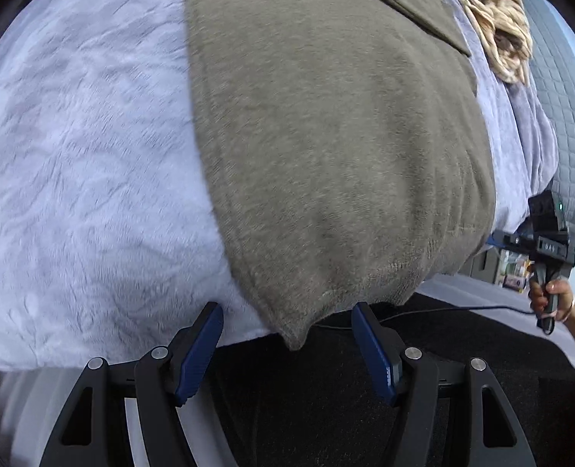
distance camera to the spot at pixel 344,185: 131 millimetres.
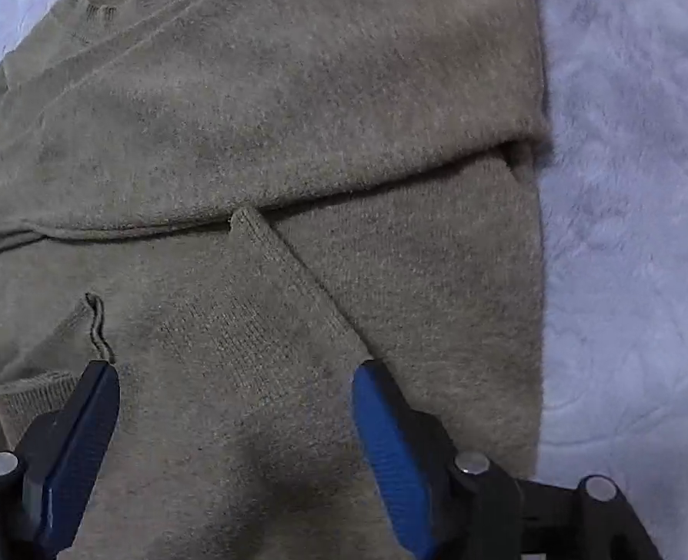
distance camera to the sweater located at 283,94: 201 millimetres.
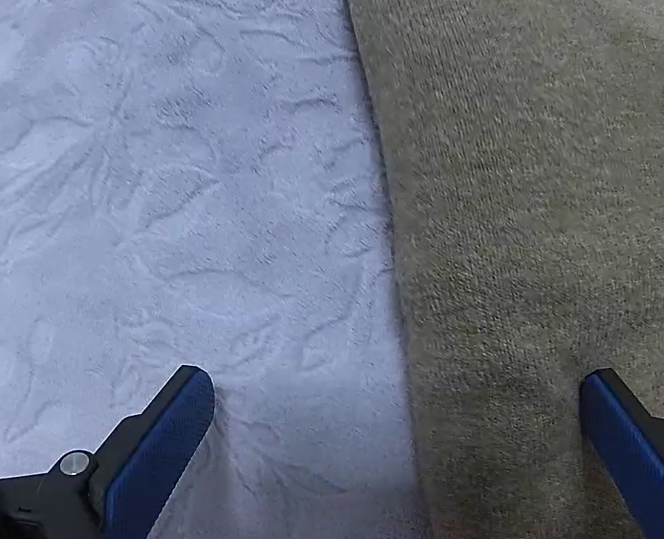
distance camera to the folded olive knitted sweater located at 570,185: 99 millimetres.
